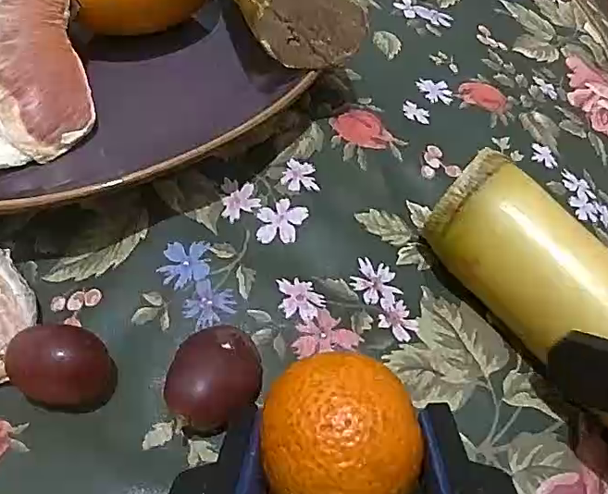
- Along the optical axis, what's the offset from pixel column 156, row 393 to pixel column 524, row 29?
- 140 millimeters
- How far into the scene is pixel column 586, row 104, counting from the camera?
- 251 millimeters
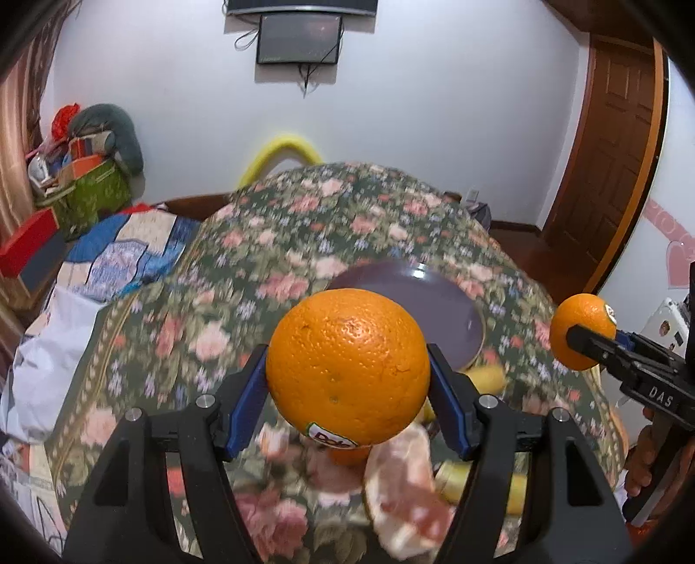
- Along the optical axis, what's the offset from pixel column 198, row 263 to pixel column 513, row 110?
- 826 millimeters
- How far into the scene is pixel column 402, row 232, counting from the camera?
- 499 millimeters
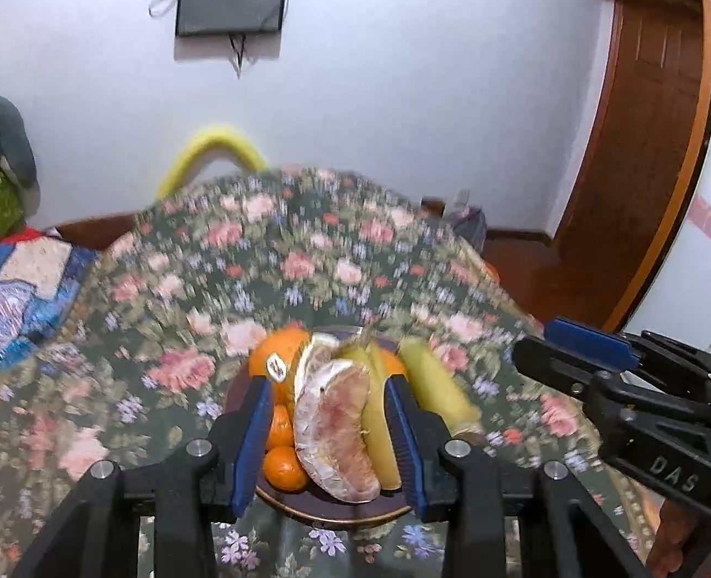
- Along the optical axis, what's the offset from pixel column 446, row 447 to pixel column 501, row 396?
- 233 millimeters
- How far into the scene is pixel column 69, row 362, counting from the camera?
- 247 millimeters
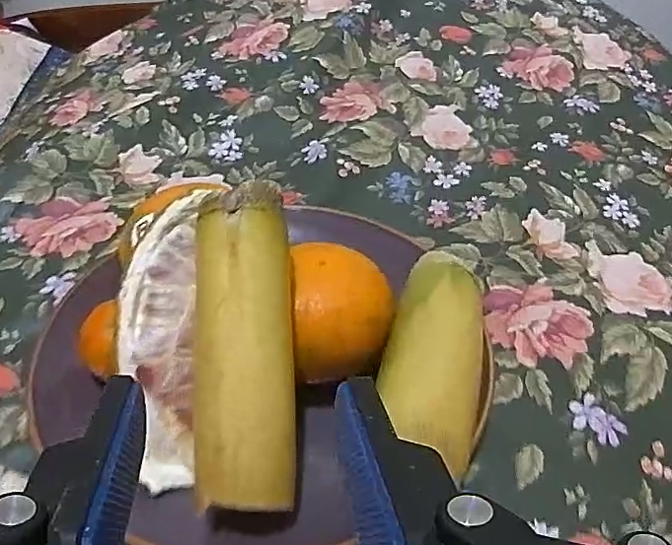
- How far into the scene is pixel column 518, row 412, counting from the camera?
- 241 millimeters
